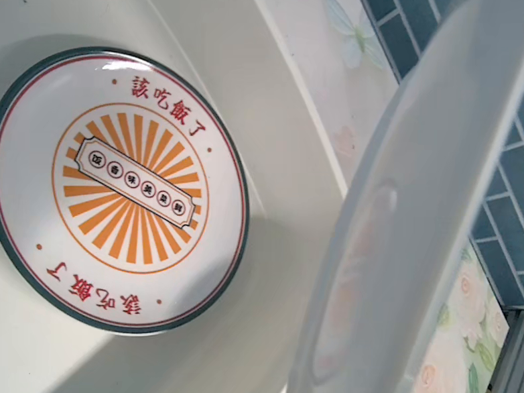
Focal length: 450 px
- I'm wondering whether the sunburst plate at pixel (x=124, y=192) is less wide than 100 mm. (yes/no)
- No.
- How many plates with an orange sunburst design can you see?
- You can see one plate with an orange sunburst design.
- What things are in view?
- In view are a round plate with red writing, a white bin, a pale curved object close to the camera, a floral-patterned surface and a blue brick-patterned surface.
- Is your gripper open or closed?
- It can't be clearly told from this view.
